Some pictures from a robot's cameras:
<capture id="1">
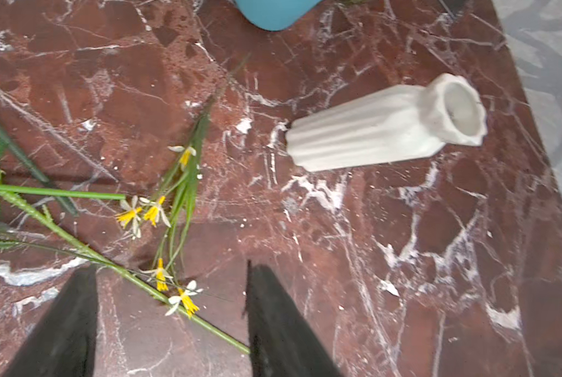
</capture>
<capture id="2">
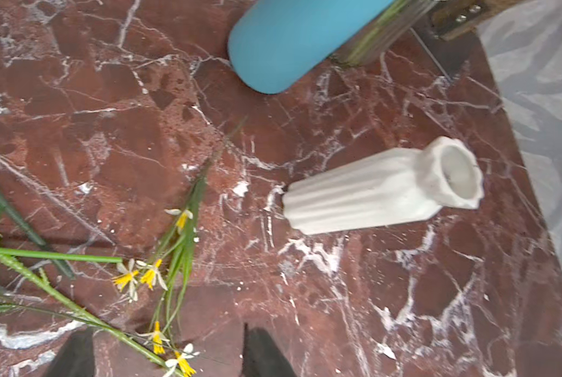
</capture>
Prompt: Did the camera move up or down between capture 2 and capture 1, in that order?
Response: down

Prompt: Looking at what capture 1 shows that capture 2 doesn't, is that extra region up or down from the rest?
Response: down

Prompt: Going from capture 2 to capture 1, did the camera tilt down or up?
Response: down

